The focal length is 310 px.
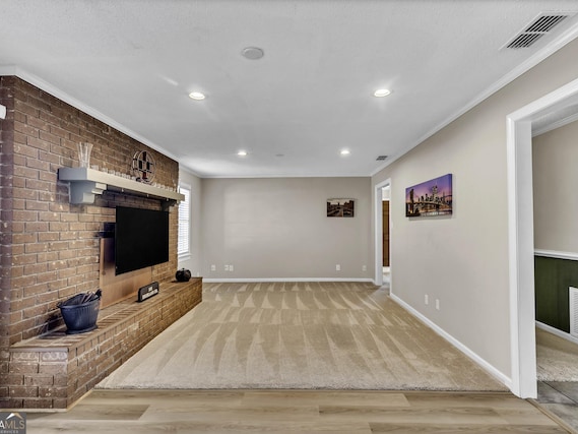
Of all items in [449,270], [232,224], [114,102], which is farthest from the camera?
[232,224]

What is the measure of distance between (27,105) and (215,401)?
8.73ft

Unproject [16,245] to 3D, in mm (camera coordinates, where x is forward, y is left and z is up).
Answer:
(2234, 1962, -205)

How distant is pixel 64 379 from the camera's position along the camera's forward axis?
7.19ft

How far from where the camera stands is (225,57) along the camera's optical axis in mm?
2106

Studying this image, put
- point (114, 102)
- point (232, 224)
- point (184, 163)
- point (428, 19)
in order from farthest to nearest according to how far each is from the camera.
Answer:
point (232, 224)
point (184, 163)
point (114, 102)
point (428, 19)

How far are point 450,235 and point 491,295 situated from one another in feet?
2.84

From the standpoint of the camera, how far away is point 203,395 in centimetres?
238

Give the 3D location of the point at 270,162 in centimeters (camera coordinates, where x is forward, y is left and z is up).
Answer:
(554, 33, 97)

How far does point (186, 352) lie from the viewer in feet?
10.3

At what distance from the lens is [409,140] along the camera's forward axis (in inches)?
166

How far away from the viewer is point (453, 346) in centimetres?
329

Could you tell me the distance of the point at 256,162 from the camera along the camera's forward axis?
5538 millimetres

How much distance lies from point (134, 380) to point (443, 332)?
3.18 m

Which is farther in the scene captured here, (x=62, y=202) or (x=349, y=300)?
(x=349, y=300)

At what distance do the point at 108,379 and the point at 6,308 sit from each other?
3.10 ft

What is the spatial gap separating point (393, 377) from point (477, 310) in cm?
102

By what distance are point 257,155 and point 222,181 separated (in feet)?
7.92

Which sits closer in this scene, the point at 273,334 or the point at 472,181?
the point at 472,181

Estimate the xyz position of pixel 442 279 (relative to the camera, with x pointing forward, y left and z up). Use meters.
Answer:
(3.60, -1.76, -0.71)

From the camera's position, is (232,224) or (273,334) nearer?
(273,334)

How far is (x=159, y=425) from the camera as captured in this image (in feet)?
6.70

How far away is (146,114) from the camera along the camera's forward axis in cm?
320
